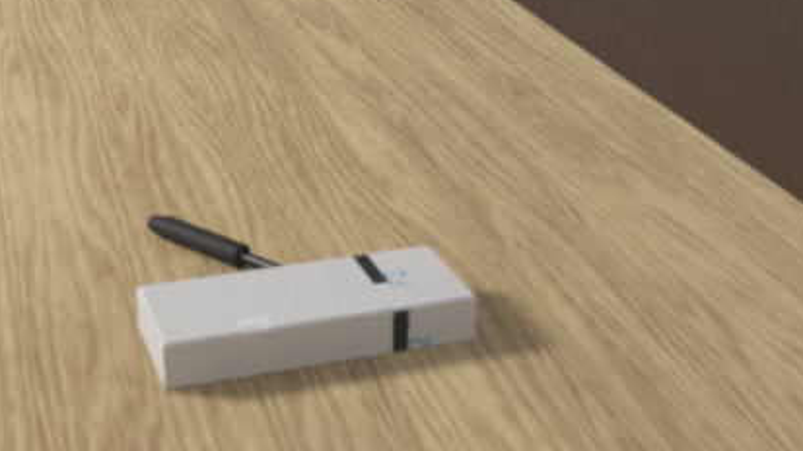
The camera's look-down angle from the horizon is 25 deg.
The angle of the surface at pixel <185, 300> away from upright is 90 deg.
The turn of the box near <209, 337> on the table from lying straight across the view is 21 deg.
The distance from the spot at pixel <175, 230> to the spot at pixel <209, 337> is 8.4 centimeters.
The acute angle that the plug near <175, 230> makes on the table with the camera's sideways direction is 36 deg.
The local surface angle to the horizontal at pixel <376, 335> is 90 deg.
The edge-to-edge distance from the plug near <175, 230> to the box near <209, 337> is 1.3 centimeters.
